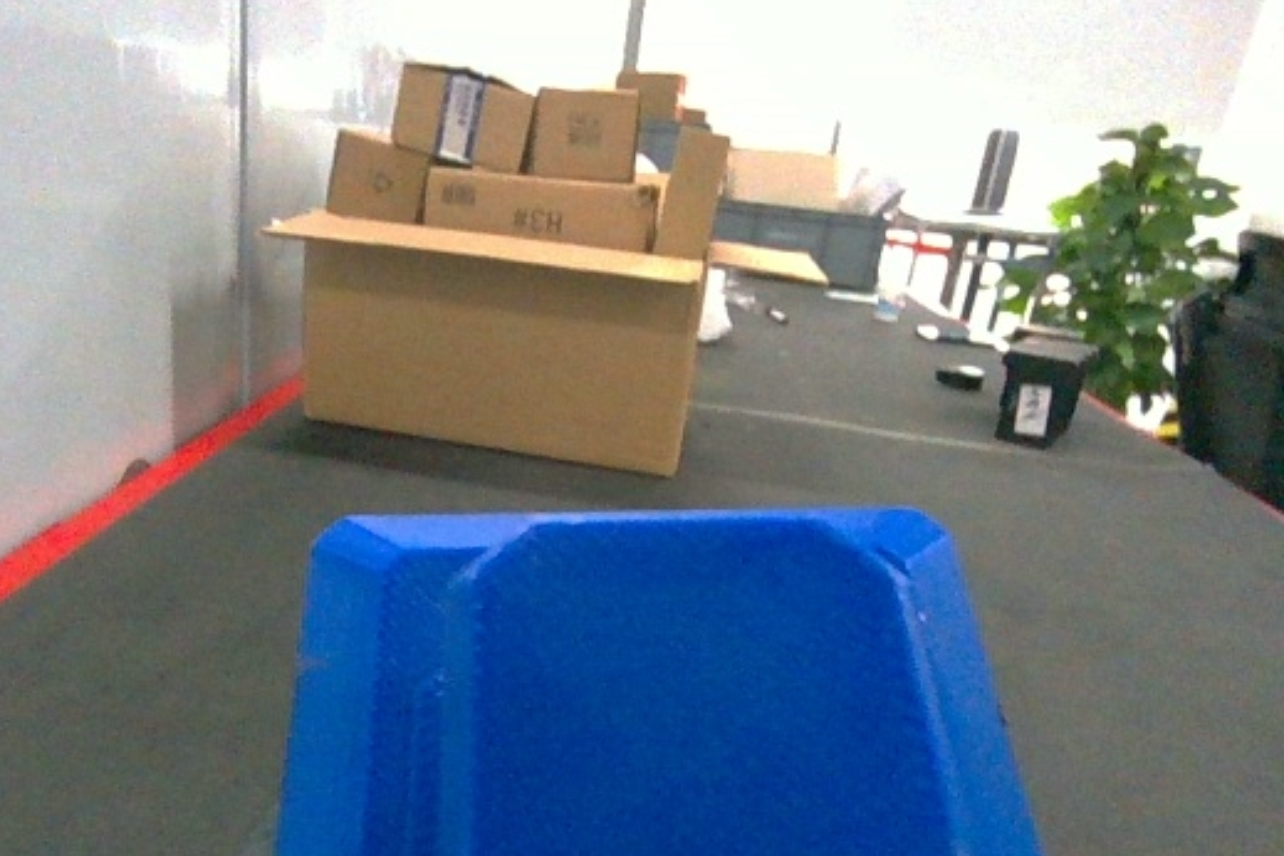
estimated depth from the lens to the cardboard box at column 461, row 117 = 112.0 cm
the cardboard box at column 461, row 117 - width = 9.4 cm
